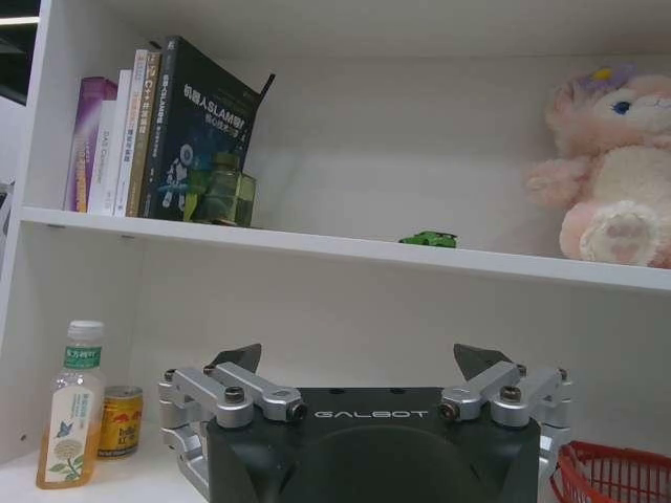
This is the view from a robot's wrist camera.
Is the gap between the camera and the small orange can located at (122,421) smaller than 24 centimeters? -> no
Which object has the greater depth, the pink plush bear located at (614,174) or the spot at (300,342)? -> the spot at (300,342)
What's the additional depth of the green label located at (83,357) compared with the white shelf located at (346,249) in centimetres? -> approximately 10.1 centimeters
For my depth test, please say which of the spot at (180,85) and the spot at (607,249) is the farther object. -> the spot at (180,85)
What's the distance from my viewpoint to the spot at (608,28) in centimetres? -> approximately 53.9 centimeters
